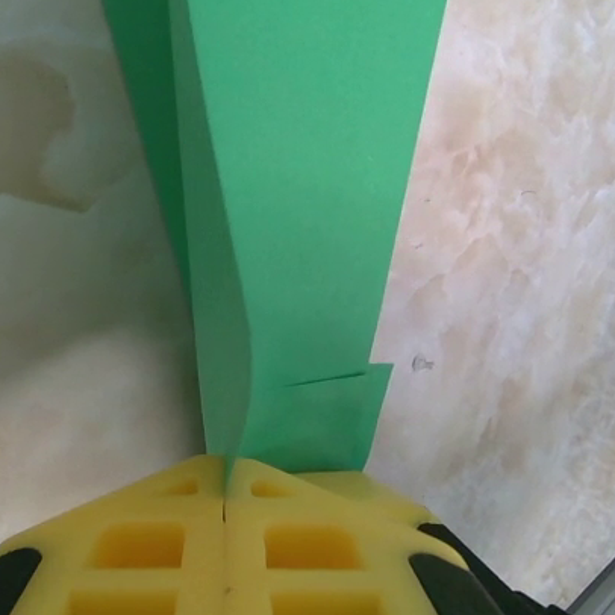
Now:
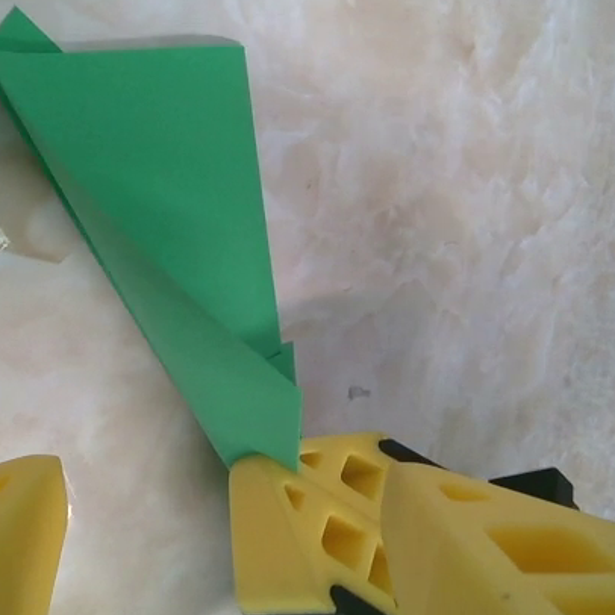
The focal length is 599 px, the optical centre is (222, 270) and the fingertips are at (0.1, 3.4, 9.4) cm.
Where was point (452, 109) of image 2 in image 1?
[543, 31]
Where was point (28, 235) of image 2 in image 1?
[42, 175]
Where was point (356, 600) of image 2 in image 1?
out of view
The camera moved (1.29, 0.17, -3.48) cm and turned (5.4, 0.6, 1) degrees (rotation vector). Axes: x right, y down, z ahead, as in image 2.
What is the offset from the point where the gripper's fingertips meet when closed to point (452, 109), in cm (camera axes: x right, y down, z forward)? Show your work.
Same point in image 1: (543, 31)
Lens distortion: small
Corrected for the turn = (543, 31) rotated by (-5.4, -0.6, -1) degrees = (521, 90)
Shift in x = 521 - 452 = 69 px
Pixels from centre = 521 - 222 = 299 px
Depth = (focal length * move right - pixels from centre * move ahead) / shift = (599 * 1.29 - 299 * (-3.48)) / 69 = (772.71 - (-1040.52)) / 69 = 1813.23 / 69 = 26.3 cm
Right of the camera ~ 10.2 cm
Down from the camera ~ -7.1 cm
From the fingertips = (right, down, depth) - fingertips = (10.2, -7.1, 26.3) - (0.1, 3.4, 9.4) = (10.1, -10.5, 16.9) cm
Is that point where the fingertips would close? no
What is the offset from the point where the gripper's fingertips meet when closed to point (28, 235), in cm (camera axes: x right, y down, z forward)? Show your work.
Same point in image 1: (42, 175)
Lens distortion: small
Corrected for the turn = (42, 175) rotated by (-5.4, -0.6, -1) degrees = (36, 235)
Shift in x = 36 - 28 = 8 px, too small to triangulate
Depth by eye ~ 13.9 cm
Right of the camera = (x - centre x) * depth / focal length = (28 - 222) * 13.9 / 599 = -4.5 cm
Down from the camera = (y - centre y) * depth / focal length = (235 - 270) * 13.9 / 599 = -0.8 cm
From the fingertips = (right, down, depth) - fingertips = (-4.5, -0.8, 13.9) - (0.1, 3.4, 9.4) = (-4.6, -4.2, 4.5) cm
Is that point where the fingertips would close? no
